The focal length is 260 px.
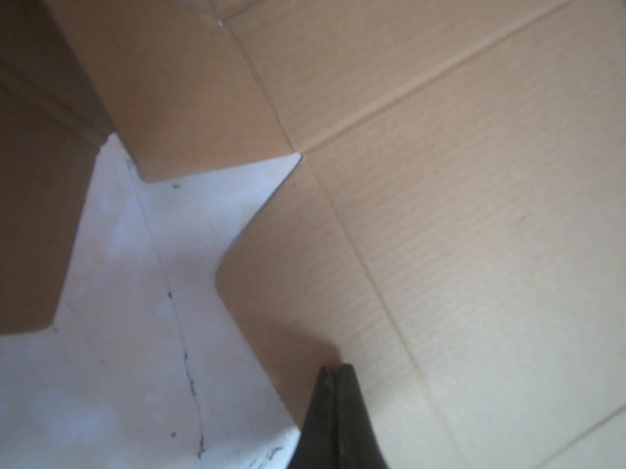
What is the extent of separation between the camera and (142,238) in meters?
0.093

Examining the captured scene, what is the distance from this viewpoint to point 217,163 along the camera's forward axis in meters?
0.085

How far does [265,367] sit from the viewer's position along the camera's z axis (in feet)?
0.316

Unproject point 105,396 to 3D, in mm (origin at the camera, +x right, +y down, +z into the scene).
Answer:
(-69, 51, 96)

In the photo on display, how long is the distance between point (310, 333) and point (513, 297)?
7.9cm

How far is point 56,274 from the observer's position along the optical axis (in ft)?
0.303

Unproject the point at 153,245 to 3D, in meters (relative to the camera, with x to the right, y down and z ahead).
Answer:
(-0.053, 0.003, 0.094)

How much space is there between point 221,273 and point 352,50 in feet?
0.281

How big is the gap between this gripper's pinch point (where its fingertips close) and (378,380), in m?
0.017

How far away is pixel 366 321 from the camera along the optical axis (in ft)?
0.315

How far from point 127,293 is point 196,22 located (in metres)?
0.085

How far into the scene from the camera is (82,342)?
0.309 feet

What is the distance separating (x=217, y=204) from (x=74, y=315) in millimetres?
57

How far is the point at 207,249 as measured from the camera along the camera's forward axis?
0.094 metres

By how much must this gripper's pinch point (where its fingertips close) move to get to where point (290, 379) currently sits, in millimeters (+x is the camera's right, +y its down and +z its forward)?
(-15, -1, 2)

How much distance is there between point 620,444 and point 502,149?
0.130m

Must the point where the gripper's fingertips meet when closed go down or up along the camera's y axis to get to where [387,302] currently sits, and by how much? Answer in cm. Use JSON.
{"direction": "up", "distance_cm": 2.6}

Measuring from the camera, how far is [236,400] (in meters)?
0.098

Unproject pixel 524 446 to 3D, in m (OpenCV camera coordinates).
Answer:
(0.085, 0.080, 0.100)

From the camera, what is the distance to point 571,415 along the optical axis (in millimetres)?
100

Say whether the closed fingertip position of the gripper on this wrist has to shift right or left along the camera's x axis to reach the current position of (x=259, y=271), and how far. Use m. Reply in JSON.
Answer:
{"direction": "left", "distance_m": 0.026}

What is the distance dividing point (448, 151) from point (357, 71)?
43 mm
